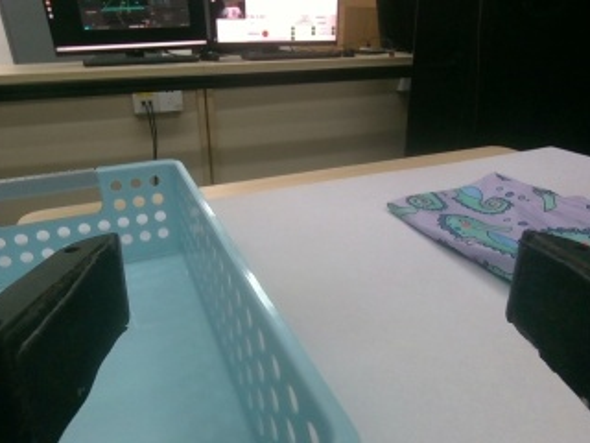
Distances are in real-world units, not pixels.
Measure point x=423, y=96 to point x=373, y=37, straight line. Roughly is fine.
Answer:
0.7m.
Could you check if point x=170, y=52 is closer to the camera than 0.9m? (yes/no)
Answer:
No.
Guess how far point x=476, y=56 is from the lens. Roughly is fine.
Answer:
1.4m.
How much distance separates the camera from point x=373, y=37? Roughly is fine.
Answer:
2.0m.
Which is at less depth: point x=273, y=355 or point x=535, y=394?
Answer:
Point x=273, y=355.
